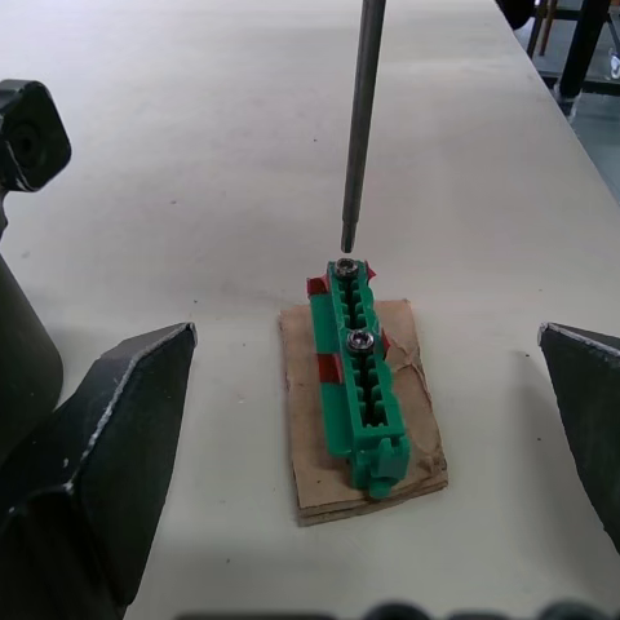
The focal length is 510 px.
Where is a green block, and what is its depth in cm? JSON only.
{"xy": [364, 432], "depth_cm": 8.3}
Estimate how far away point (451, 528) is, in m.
0.086
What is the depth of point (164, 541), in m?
0.085
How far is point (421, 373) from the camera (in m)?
0.105
